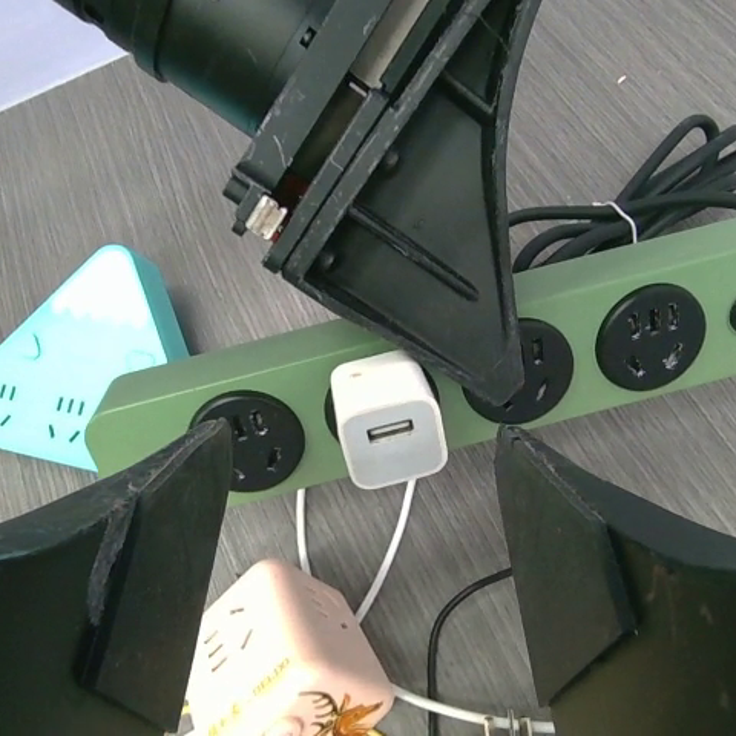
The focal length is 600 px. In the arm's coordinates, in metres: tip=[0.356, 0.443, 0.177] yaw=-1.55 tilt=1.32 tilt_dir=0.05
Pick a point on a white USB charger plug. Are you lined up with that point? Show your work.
White USB charger plug: pixel (387, 407)
Going straight down, the gripper lands at: (365, 456)
Offset right in the image ≈ 0.007 m
Offset up in the image ≈ 0.011 m
Image right, in the arm's axes = (cos(yaw), sin(yaw)) = (cos(-1.55), sin(-1.55)) = (0.021, -1.000)
Image up, in the arm's axes = (-sin(yaw), cos(yaw)) = (1.000, 0.021)
Move = offset right · image right + offset up · image up = 0.007 · (0.021, -1.000) + 0.011 · (1.000, 0.021) = (0.011, -0.007) m
Goal = tip + move = (0.356, 0.443) + (0.011, -0.007) = (0.367, 0.436) m
Distance to move = √(0.011² + (-0.007)²) = 0.013 m
Lined up (within 0.02 m)? 0.013 < 0.02, so yes
